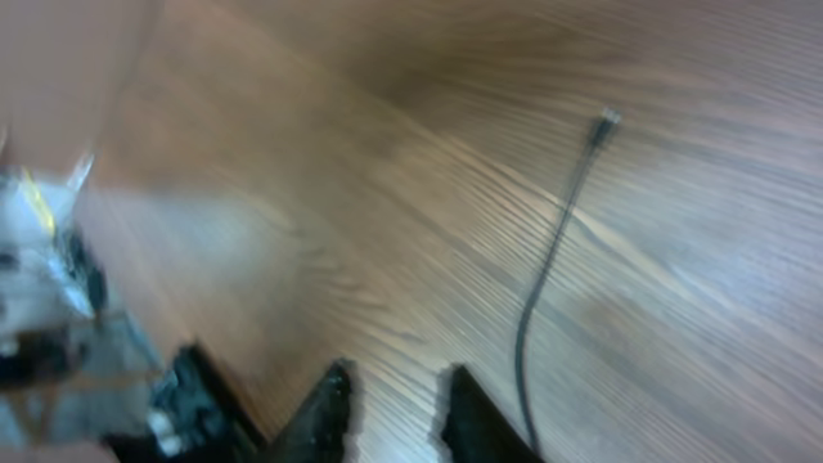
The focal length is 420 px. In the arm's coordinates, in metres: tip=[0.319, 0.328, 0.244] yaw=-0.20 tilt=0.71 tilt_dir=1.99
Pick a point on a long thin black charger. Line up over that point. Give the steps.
Long thin black charger: pixel (607, 121)
Spot straight below the gripper: (555, 314)
Error right in the image ≈ 0.045 m
Error up in the image ≈ 0.146 m
Image right, in the arm's axes = (cos(yaw), sin(yaw)) = (cos(-0.20), sin(-0.20)) = (0.980, -0.199)
Image up, in the arm's axes = (-sin(yaw), cos(yaw)) = (0.199, 0.980)
Move = error right * image right + error up * image up = 0.045 * (0.980, -0.199) + 0.146 * (0.199, 0.980) = (0.073, 0.134) m
Target = tip + move = (0.319, 0.328) + (0.073, 0.134) = (0.392, 0.462) m
Length of the move = sqrt(0.073^2 + 0.134^2) = 0.153 m
Lined up to begin with (within 0.02 m)? 0.153 >= 0.02, so no
